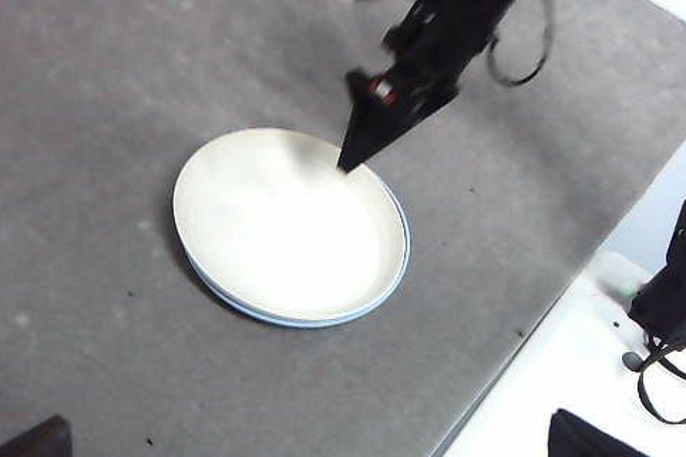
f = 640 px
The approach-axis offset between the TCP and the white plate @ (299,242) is 17.0 in.
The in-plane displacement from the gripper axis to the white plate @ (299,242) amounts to 0.5 in to the left and 3.9 in down.
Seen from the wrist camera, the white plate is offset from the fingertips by 0.5 in to the left.
